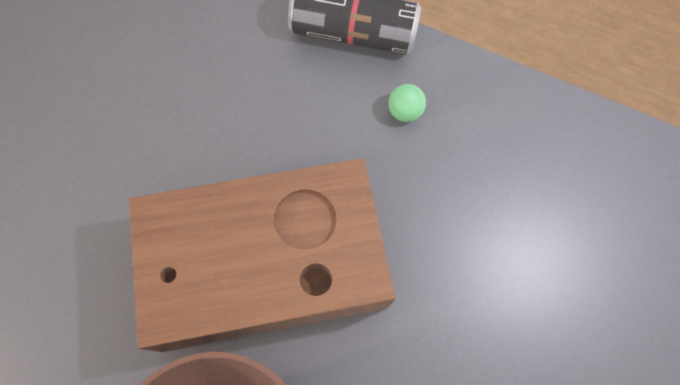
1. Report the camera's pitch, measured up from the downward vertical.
19 deg
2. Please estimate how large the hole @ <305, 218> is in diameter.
5 centimetres
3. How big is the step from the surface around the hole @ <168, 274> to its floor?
2 centimetres
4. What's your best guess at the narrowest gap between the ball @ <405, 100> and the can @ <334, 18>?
4 centimetres
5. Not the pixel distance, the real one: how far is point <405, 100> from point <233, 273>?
23 centimetres
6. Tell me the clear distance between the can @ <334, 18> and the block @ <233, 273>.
15 centimetres
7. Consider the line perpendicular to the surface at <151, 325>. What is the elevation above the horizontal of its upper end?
90 deg
